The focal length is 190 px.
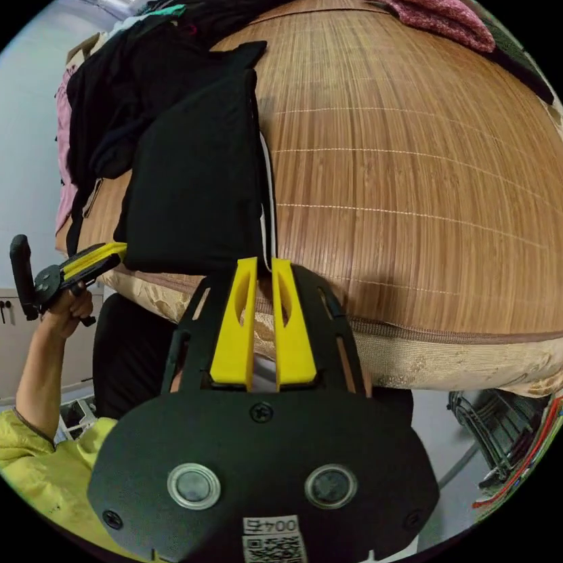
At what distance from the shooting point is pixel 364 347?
0.141 metres

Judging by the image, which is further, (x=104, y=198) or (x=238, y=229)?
(x=104, y=198)

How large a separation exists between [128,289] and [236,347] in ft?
0.940

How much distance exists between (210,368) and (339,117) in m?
0.226

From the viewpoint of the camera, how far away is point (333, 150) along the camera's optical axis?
5.68 inches

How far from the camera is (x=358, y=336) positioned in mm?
142

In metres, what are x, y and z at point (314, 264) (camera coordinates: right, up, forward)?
(0.027, 0.014, 0.152)

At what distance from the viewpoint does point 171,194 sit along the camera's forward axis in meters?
0.163

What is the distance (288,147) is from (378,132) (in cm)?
8.9

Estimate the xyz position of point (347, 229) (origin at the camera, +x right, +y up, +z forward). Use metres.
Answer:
(0.053, 0.041, 0.143)

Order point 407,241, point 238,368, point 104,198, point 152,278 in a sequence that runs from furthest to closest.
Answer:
point 104,198 → point 152,278 → point 407,241 → point 238,368

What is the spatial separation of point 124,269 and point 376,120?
0.386 meters

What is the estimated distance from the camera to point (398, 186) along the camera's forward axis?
12.8 cm

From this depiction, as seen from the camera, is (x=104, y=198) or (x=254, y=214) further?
(x=104, y=198)

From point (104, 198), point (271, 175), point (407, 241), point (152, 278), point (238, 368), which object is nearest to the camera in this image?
point (238, 368)

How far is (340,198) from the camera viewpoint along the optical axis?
144 mm

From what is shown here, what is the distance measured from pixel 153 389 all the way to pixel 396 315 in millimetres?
389

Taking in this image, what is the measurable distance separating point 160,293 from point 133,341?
0.175 m

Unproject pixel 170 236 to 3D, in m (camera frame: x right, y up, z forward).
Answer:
(-0.111, 0.044, 0.164)

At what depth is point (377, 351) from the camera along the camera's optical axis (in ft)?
0.451

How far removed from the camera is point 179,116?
151 mm

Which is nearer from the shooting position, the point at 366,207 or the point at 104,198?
the point at 366,207

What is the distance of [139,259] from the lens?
186 millimetres
